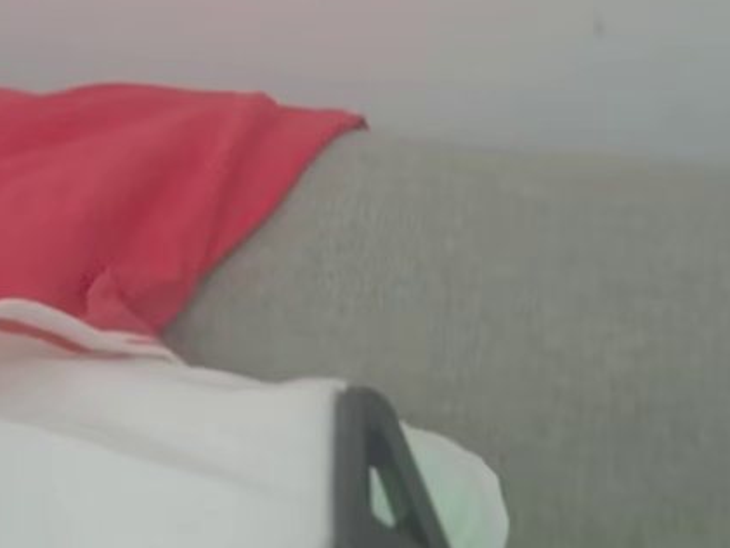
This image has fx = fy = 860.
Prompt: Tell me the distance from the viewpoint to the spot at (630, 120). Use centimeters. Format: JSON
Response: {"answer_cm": 52.4}

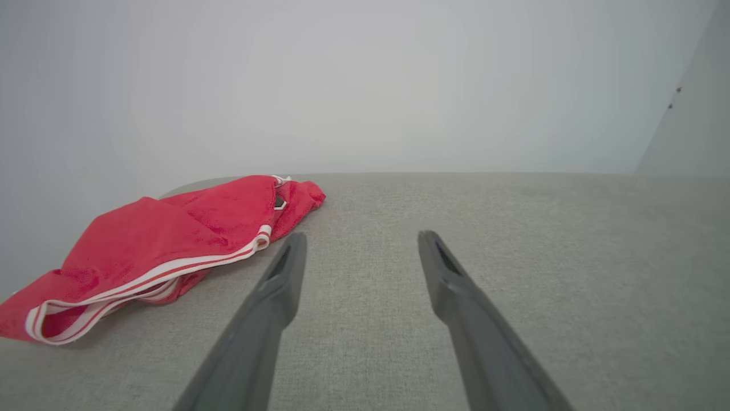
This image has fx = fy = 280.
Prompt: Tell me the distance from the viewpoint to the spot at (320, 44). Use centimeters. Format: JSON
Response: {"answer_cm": 51.5}

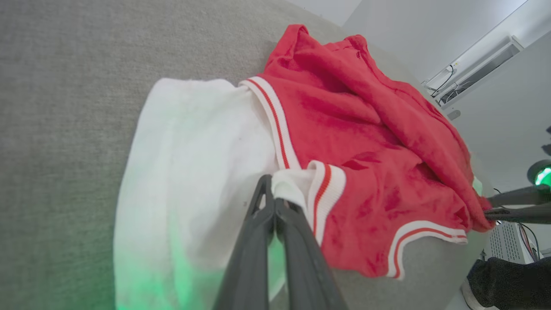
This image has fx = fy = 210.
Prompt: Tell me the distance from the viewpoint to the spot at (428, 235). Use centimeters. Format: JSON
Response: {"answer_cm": 18.9}

